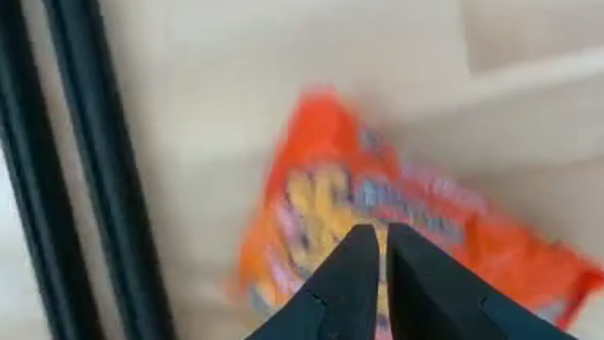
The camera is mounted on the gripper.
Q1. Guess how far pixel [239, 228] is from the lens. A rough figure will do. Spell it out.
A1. Twenty-seven centimetres

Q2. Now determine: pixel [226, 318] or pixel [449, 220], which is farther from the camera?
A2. Pixel [226, 318]

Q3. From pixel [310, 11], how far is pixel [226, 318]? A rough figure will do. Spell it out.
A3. Seventeen centimetres

